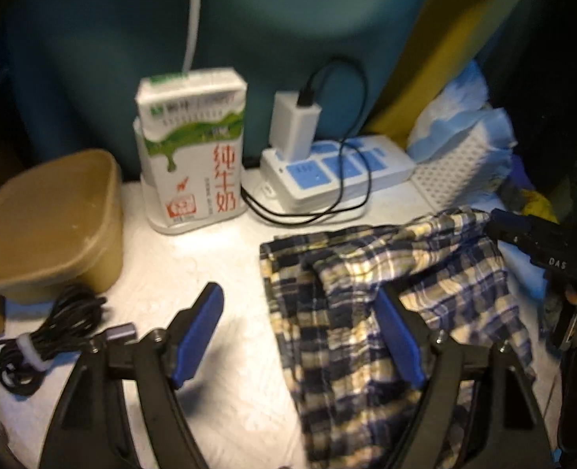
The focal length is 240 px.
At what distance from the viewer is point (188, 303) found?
0.171m

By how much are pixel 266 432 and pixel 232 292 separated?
0.364ft

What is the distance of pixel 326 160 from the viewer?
0.795 feet

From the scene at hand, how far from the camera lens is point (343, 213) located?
9.55 inches

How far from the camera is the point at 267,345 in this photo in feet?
0.537

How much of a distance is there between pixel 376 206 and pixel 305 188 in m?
0.093

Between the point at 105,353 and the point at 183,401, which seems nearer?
the point at 105,353

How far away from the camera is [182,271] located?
0.183 m

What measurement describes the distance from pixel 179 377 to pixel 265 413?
10.9cm

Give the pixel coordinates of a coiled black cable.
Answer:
[45, 341]

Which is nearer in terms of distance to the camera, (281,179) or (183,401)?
(183,401)

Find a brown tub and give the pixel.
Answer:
(57, 223)

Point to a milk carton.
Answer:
(195,152)

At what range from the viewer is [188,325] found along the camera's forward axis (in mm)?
82

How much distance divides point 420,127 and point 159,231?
306 mm

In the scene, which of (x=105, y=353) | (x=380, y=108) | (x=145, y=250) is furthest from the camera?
(x=380, y=108)

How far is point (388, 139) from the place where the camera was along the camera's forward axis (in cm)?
29.6

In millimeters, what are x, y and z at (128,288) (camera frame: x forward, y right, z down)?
(164, -129, 45)

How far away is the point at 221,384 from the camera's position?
14.1 cm

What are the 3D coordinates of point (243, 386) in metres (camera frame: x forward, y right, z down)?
(0.144, -0.031, 0.106)
